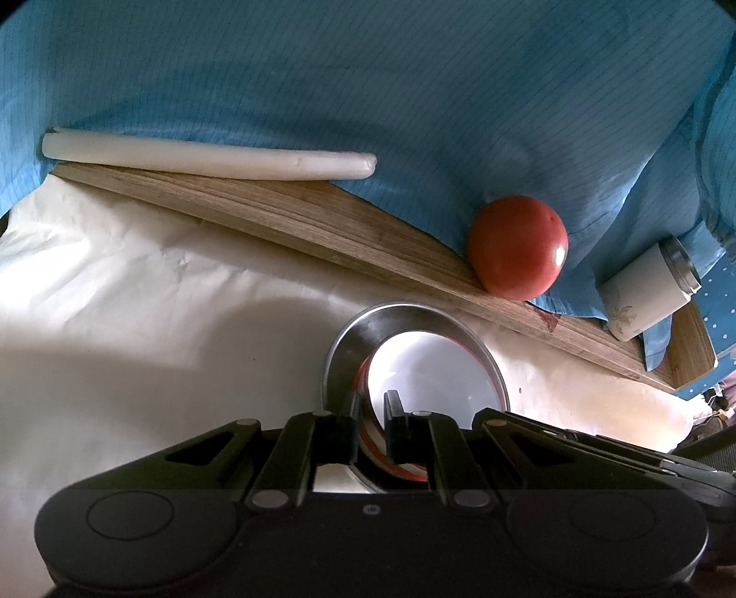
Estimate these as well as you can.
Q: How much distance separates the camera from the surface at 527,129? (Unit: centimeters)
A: Around 17.6 cm.
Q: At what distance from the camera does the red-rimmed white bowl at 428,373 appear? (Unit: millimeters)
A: I'd estimate 183 mm.
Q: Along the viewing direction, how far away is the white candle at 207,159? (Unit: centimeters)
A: 17.3 cm from the camera.
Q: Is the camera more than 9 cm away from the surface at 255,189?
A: Yes.
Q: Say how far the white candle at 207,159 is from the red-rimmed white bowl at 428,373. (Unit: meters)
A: They're about 0.178 m apart.
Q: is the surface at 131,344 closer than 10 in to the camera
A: Yes.
